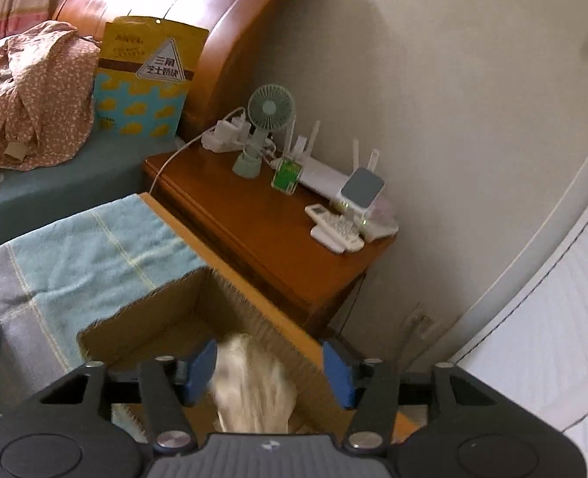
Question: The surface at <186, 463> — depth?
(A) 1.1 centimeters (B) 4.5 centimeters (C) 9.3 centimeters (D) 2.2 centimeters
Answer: B

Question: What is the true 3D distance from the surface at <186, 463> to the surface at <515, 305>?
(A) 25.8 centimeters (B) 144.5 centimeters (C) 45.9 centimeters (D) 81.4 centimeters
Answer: D

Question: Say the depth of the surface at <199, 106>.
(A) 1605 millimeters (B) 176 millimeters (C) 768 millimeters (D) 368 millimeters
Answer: C

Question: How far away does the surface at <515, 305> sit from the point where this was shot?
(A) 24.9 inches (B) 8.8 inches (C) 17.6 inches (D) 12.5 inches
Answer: A

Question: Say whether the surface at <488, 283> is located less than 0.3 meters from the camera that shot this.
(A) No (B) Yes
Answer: A

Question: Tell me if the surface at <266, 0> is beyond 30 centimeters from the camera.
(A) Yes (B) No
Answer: A

